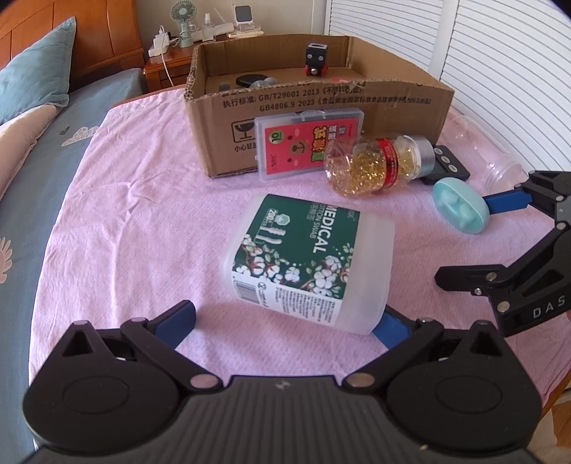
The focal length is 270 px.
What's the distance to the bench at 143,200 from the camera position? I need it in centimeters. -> 20.5 cm
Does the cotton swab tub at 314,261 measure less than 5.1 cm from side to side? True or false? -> false
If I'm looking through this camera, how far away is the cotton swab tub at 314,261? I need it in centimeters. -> 12.4 cm
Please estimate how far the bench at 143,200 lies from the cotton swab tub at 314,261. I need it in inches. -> 6.4 in
